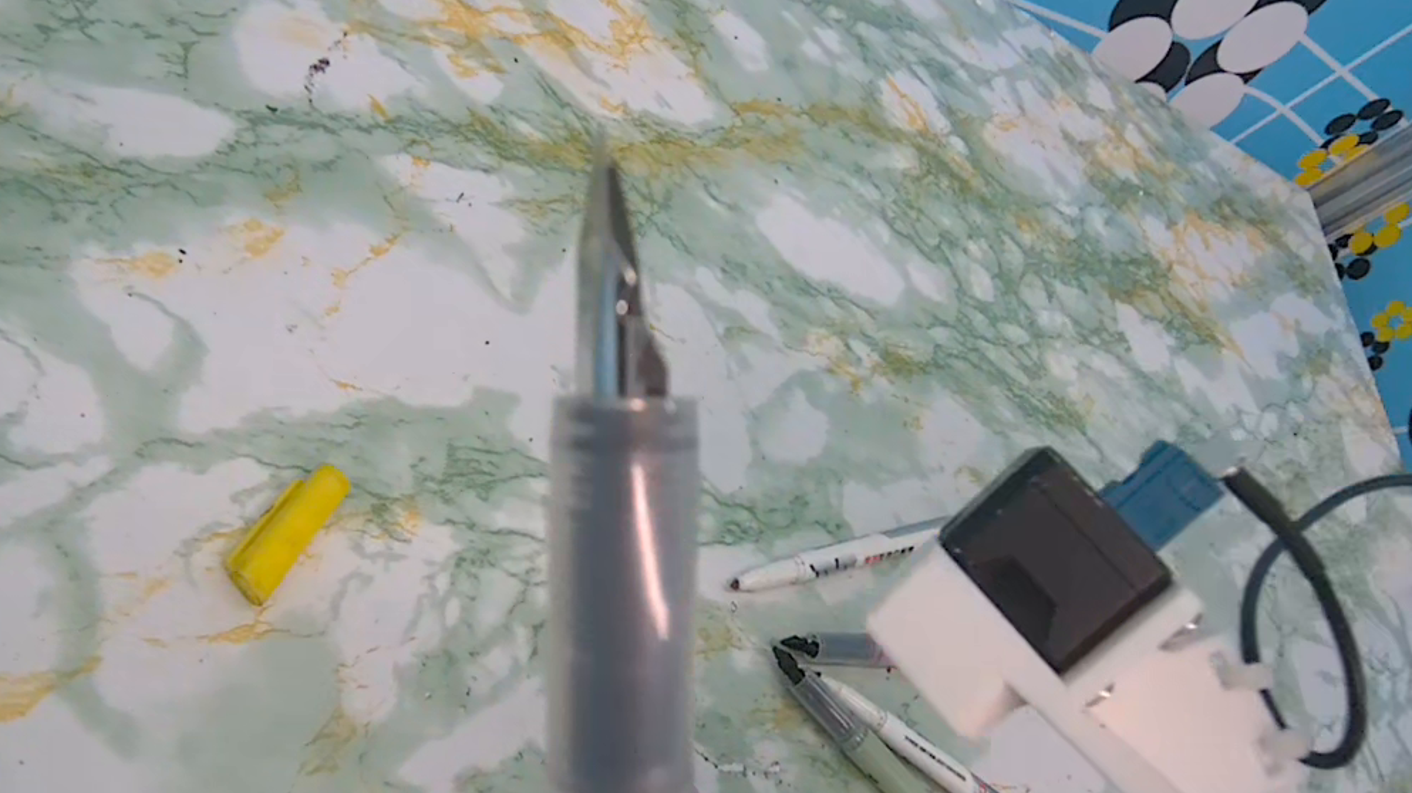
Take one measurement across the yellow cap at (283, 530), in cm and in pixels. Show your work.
True size ≈ 4.0 cm
Edges: (240, 589), (332, 467)
Size in pixels = √((332 - 240)² + (589 - 467)²) = 153 px
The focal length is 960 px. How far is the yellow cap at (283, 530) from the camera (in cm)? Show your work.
Distance = focal length × true size / size in pixels = 960 × 4.0 / 153 = 25.1 cm
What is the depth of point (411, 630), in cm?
27.3
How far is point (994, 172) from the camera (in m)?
0.524
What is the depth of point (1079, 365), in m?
0.505
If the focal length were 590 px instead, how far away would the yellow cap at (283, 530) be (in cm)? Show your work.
Distance = focal length × true size / size in pixels = 590 × 4.0 / 153 = 15.4 cm
